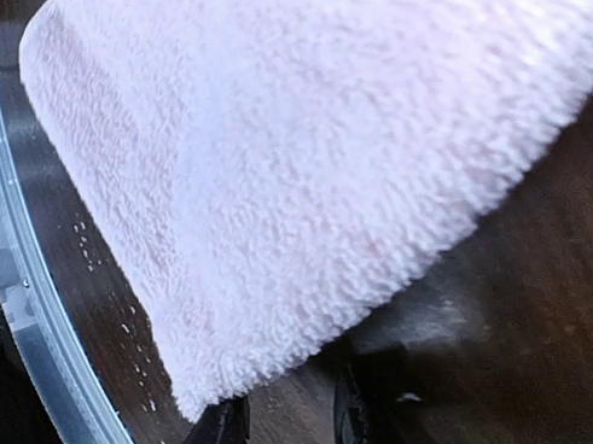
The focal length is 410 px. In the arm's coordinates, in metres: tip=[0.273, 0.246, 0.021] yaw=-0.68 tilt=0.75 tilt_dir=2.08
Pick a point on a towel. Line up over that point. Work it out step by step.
Towel: pixel (289, 91)
Where the gripper would land: (319, 379)
Offset right in the picture ≈ 0.000 m
Offset up in the picture ≈ 0.073 m
Picture right, in the arm's axes = (cos(yaw), sin(yaw)) = (cos(-0.68), sin(-0.68)) = (0.778, -0.629)
Picture up, in the arm's axes = (-sin(yaw), cos(yaw)) = (0.629, 0.778)
Move = offset right × picture right + offset up × picture up = 0.000 × (0.778, -0.629) + 0.073 × (0.629, 0.778) = (0.046, 0.057) m
New position = tip + move = (0.273, 0.246) + (0.046, 0.057) = (0.319, 0.303) m
Length of the move = √(0.046² + 0.057²) = 0.073 m
Lined up already (within 0.02 m)? 0.073 ≥ 0.02, so no
